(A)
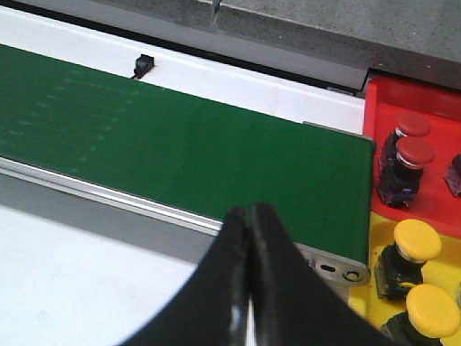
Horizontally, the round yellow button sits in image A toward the right.
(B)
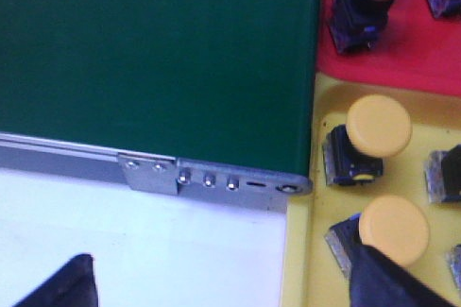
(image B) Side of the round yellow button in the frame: right.
